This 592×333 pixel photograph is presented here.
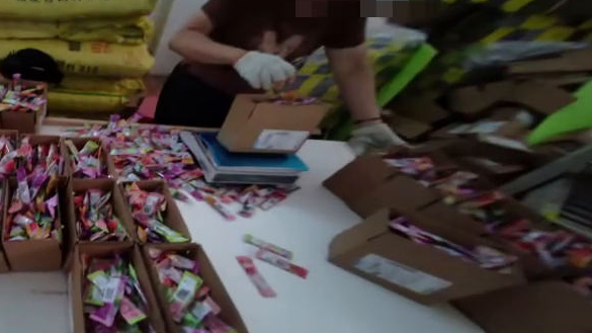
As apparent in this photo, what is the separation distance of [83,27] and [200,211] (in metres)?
1.238

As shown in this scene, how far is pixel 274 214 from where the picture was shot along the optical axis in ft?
3.511

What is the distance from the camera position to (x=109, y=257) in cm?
51.8

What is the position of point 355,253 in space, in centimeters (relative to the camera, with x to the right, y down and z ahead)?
(12.2, 26.6, 98.3)

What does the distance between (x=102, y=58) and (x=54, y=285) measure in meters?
1.421

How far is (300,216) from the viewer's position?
1117 millimetres

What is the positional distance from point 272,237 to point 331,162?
0.539 m

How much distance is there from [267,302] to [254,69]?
2.265 feet

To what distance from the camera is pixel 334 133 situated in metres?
3.258

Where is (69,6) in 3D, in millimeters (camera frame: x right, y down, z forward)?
(-776, -914, 1125)

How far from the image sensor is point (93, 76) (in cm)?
146.5

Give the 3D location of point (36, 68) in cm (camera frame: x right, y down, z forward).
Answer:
(-85.9, -54.3, 100.5)

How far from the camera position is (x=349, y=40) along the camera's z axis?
3.948ft

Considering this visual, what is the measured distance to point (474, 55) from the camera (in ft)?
10.030

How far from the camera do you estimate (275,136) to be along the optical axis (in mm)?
1058

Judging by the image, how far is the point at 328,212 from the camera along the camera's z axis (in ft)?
3.969
